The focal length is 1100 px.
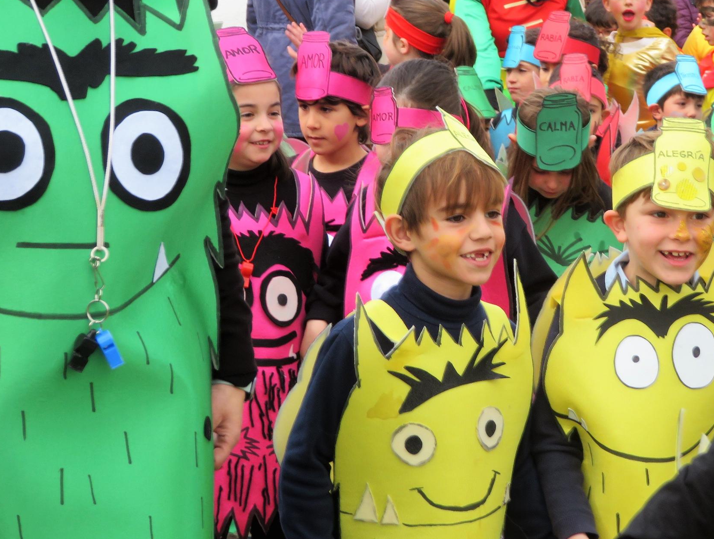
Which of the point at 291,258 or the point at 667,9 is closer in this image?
the point at 291,258

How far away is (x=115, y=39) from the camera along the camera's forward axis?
205 cm

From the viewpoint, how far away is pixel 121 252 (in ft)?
6.58

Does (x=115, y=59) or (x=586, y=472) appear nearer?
(x=115, y=59)

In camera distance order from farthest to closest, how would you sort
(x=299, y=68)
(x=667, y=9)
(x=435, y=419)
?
1. (x=667, y=9)
2. (x=299, y=68)
3. (x=435, y=419)

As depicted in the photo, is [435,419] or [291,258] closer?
[435,419]

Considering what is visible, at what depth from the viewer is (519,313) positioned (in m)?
2.47

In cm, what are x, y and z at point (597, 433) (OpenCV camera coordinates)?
(57, 39, 261)

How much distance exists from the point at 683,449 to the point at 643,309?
35 cm

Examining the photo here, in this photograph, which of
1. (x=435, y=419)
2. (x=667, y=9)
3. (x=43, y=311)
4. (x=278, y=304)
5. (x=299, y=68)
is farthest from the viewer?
(x=667, y=9)

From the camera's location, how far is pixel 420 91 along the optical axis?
3592mm

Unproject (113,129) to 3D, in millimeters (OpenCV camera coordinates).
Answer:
(-444, -254, 1998)

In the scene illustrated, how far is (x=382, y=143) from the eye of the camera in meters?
3.55

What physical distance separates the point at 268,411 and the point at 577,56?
2.12 meters

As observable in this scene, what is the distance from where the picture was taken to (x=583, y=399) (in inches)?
103

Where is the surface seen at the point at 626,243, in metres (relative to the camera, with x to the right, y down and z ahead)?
(0.73, -0.07, 2.98)

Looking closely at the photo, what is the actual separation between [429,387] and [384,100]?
1.47 m

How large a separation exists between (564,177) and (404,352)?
1.57m

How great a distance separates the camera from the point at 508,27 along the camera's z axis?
18.9ft

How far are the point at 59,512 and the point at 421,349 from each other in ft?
2.71

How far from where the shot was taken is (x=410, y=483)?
234 centimetres

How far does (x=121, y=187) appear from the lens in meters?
2.01

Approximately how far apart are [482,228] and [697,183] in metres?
0.65
